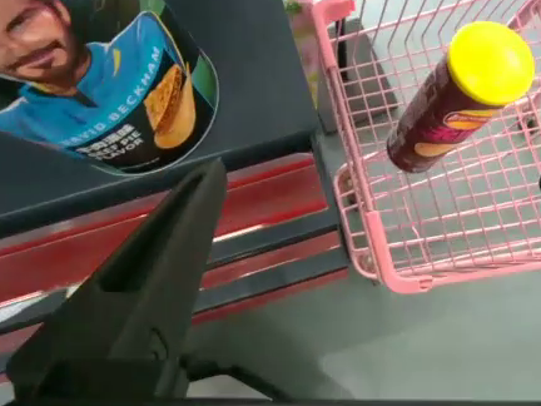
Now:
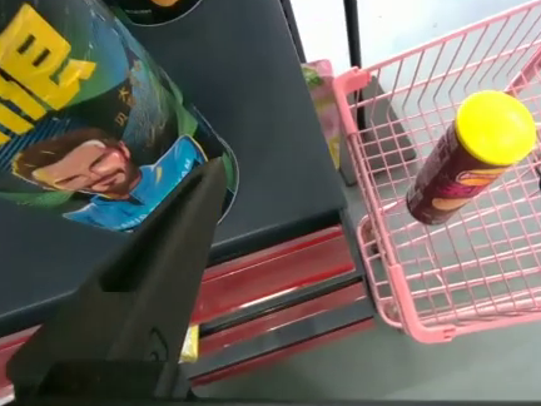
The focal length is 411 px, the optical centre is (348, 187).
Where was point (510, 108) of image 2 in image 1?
[508, 41]
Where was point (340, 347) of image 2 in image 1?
[317, 295]
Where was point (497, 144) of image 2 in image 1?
[491, 81]
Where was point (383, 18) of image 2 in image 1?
out of view
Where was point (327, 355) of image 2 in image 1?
[304, 302]
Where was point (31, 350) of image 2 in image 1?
on the gripper
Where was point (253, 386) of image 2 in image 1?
[229, 330]
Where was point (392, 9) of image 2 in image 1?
out of view
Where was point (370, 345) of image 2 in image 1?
[347, 293]
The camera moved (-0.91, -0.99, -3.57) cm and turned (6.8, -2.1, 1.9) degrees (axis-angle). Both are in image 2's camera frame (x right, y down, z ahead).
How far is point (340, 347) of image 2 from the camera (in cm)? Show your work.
In image 1: (317, 295)
Lens distortion: small
With the camera's turn undone = (317, 295) rotated by (-6.8, 2.1, -1.9) degrees = (336, 350)
Parallax in x = 336 - 340 = -4 px, too small to triangulate
Estimated depth ≈ 102.7 cm
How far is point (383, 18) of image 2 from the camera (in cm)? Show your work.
In image 1: out of view, so can't triangulate
Estimated depth ≈ 131.9 cm
